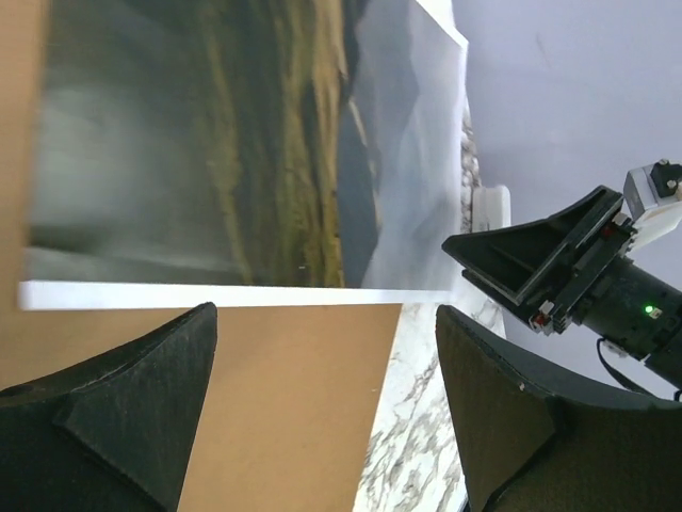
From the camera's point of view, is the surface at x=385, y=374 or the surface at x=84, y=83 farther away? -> surface at x=385, y=374
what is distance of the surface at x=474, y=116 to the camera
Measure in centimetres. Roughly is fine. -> 52
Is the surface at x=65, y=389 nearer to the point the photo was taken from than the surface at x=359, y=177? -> Yes
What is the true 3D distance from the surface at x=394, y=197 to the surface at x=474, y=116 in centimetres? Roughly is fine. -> 22
